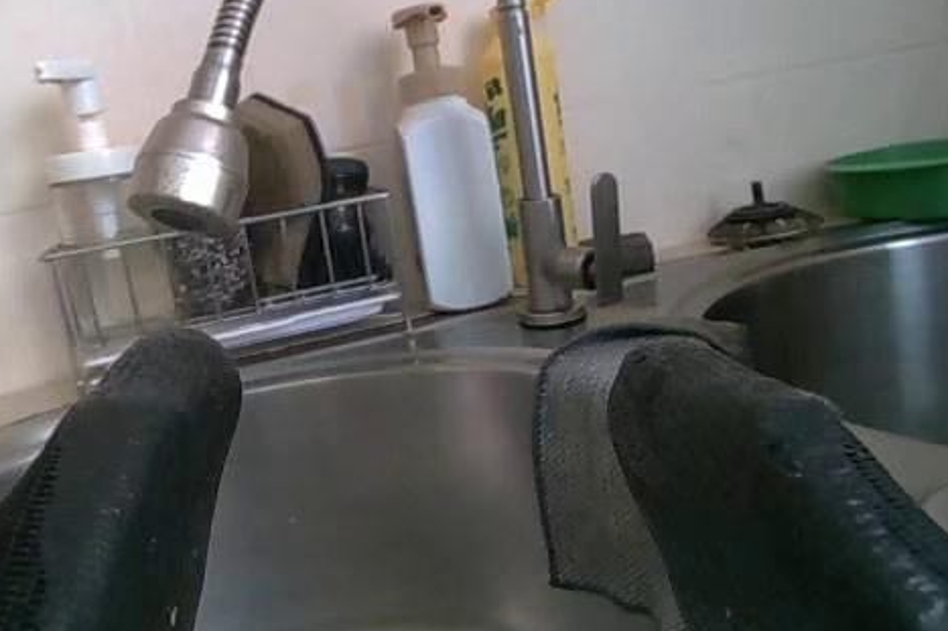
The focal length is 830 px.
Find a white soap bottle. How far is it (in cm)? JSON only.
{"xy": [443, 130], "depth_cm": 50.9}
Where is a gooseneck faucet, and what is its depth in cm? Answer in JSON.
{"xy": [191, 169], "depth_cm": 28.6}
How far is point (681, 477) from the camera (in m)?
0.085
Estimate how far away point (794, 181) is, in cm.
65.5
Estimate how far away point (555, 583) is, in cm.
41.6
